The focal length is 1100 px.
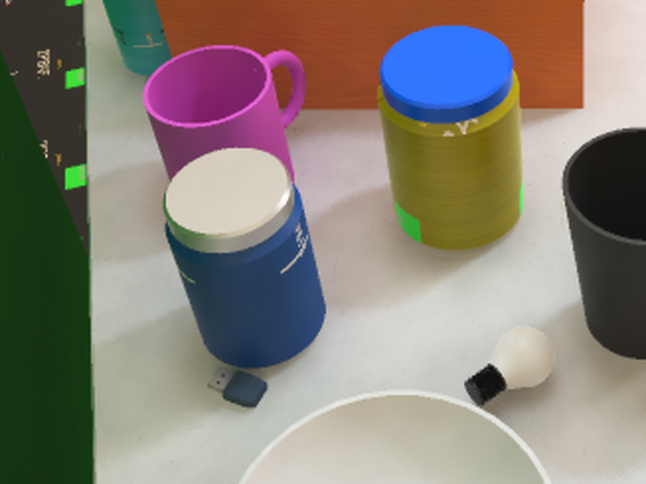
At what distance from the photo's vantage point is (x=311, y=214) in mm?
754

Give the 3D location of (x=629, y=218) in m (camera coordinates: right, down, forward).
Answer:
(0.181, -0.013, 0.641)

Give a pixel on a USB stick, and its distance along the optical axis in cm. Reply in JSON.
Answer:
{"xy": [240, 388], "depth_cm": 65.6}

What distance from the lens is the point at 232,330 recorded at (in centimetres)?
64.2

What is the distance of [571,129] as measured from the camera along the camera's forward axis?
0.772 m

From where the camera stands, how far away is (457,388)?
640 mm

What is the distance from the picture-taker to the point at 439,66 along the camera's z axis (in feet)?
2.120

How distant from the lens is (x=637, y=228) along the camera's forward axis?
645mm

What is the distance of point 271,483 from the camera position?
1.899 feet

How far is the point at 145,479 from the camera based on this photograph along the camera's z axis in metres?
0.635
